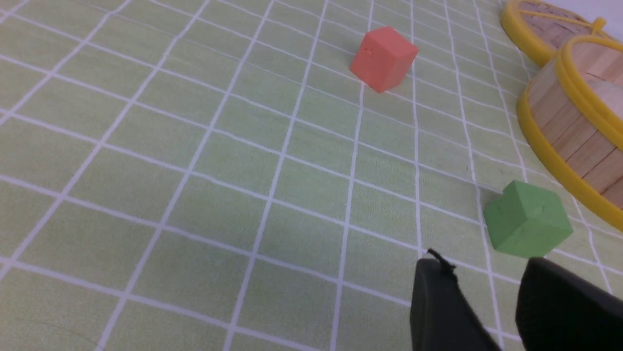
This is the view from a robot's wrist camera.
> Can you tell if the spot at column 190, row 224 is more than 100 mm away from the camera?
yes
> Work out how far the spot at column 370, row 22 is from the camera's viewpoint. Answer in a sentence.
The spot at column 370, row 22 appears at a camera distance of 445 mm.
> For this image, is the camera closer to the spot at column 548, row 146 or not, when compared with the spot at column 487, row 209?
no
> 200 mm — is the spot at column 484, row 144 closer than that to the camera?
no
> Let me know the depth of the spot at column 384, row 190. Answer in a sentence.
The range from the camera to the spot at column 384, row 190 is 289 mm.
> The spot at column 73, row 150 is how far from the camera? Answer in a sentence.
The camera is separated from the spot at column 73, row 150 by 229 mm.
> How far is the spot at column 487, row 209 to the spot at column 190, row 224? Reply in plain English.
Straight-line distance, the spot at column 487, row 209 to the spot at column 190, row 224: 201 mm.
